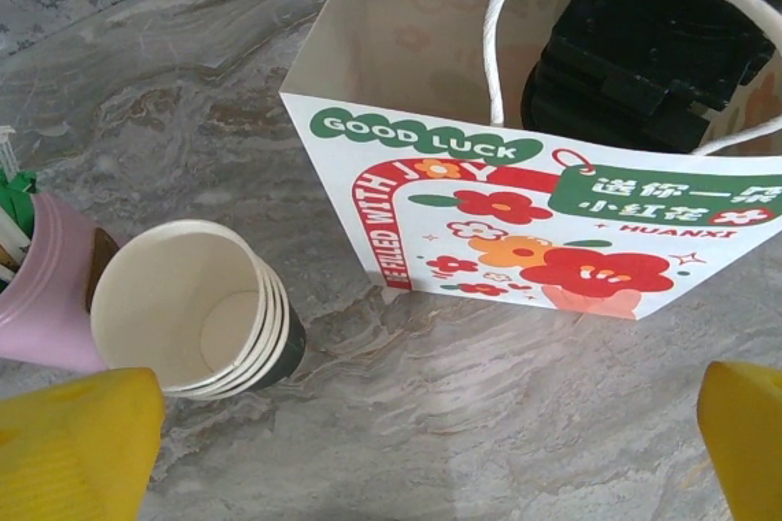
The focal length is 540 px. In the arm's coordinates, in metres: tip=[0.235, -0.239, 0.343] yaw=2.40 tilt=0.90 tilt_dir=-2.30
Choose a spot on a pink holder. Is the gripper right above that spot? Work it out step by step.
Pink holder: pixel (37, 288)
Where the gripper would land: (436, 441)
Error right in the image ≈ -0.221 m
Error up in the image ≈ 0.072 m
Image right, in the arm's axes = (cos(yaw), sin(yaw)) = (cos(2.40), sin(2.40)) = (-0.737, 0.675)
Image up, in the arm's axes = (-sin(yaw), cos(yaw)) = (-0.675, -0.737)
Move = error right · image right + error up · image up = -0.221 · (-0.737, 0.675) + 0.072 · (-0.675, -0.737) = (0.114, -0.202) m
Target = tip + move = (0.235, -0.239) + (0.114, -0.202) = (0.349, -0.441) m
Distance to move = √(0.114² + (-0.202)²) = 0.232 m
Lined up (within 0.02 m)? 0.232 ≥ 0.02, so no
